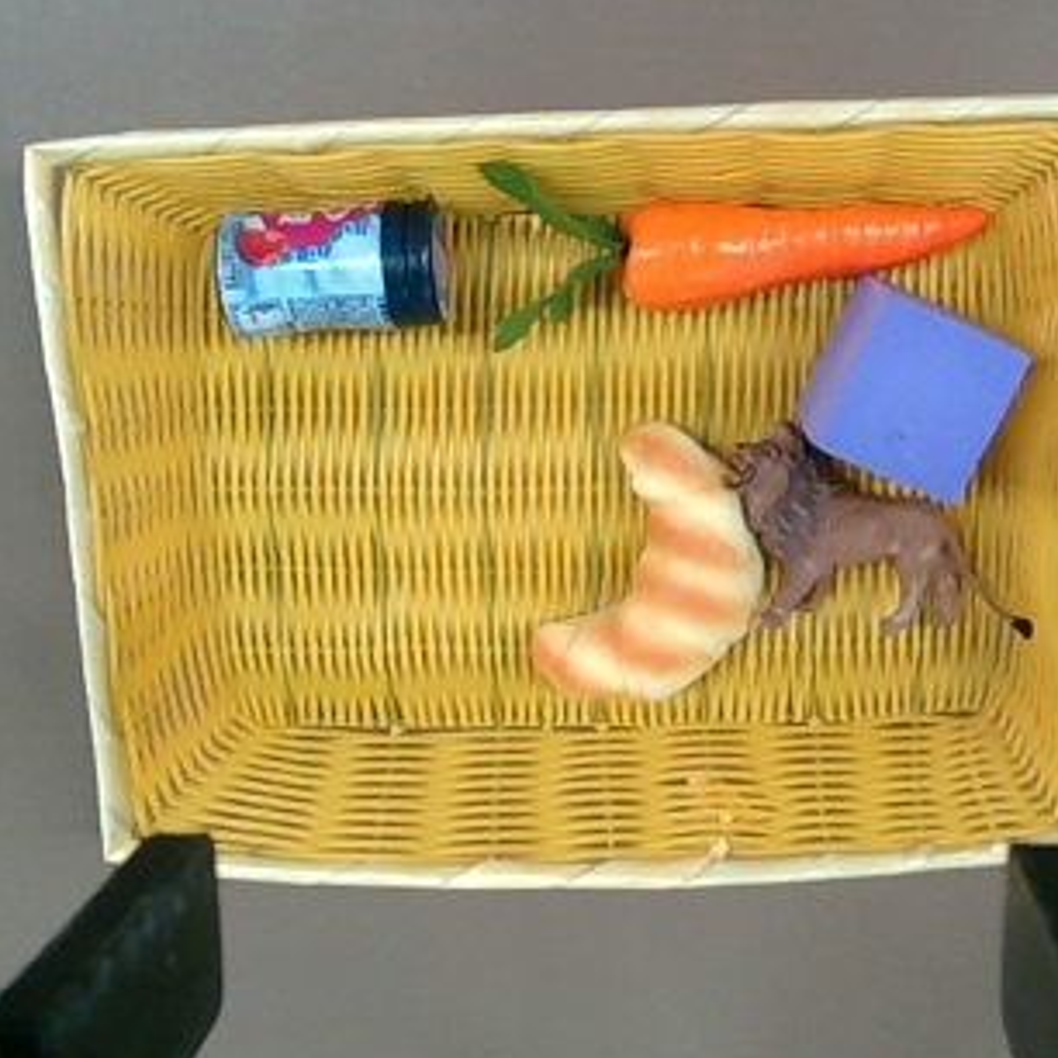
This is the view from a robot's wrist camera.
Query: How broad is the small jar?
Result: Around 0.041 metres
